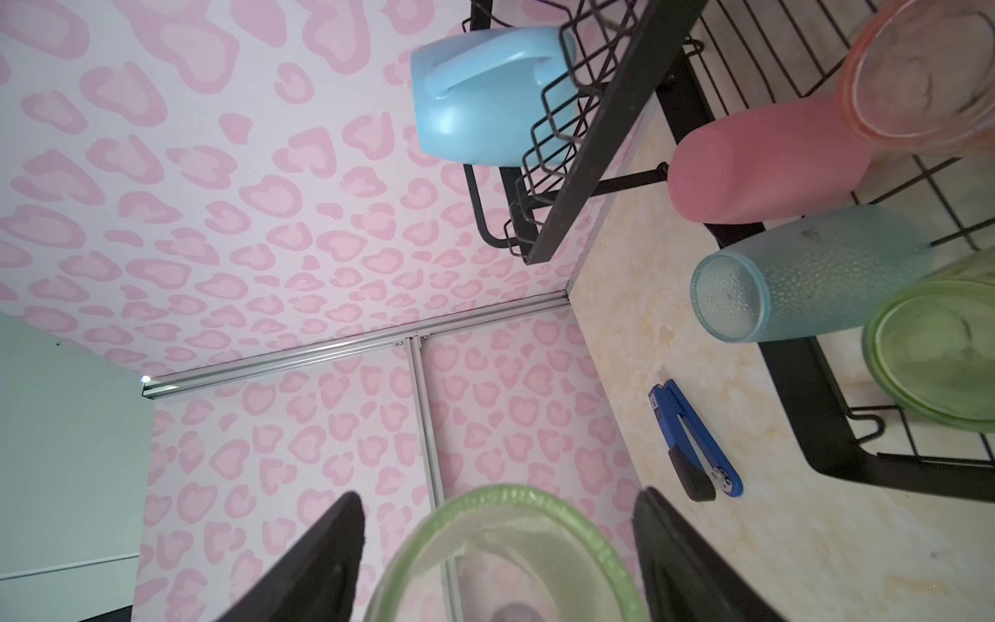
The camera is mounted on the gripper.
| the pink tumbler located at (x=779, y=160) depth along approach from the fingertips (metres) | 0.165 |
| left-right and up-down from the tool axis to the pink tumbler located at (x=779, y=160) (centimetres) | right: 17.7, then up: 7.0 |
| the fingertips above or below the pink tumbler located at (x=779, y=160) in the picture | below |
